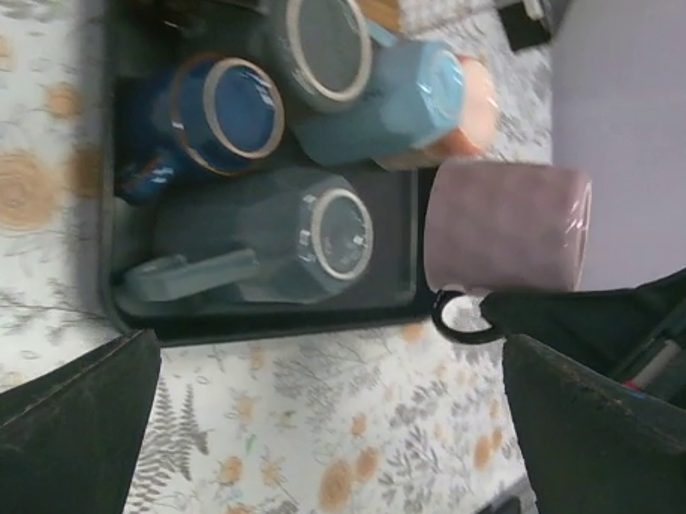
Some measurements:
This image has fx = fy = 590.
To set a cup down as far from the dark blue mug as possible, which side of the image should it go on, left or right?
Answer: right
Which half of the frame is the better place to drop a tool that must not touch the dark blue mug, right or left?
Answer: right
